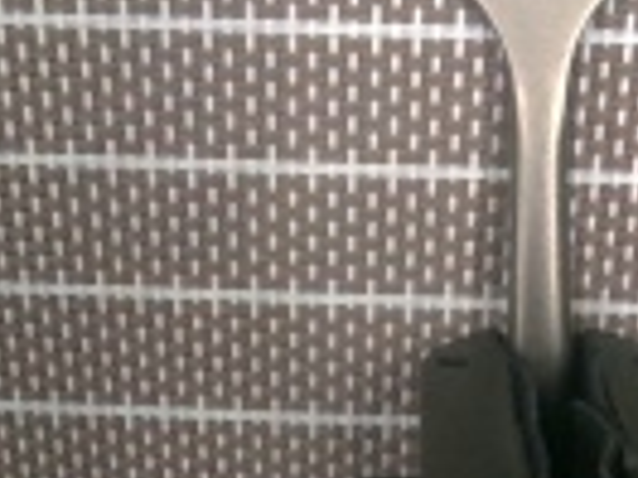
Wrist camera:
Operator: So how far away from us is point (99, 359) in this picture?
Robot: Around 11.0 cm.
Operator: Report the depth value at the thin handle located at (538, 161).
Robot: Around 9.7 cm.
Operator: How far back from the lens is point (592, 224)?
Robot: Around 10.0 cm.
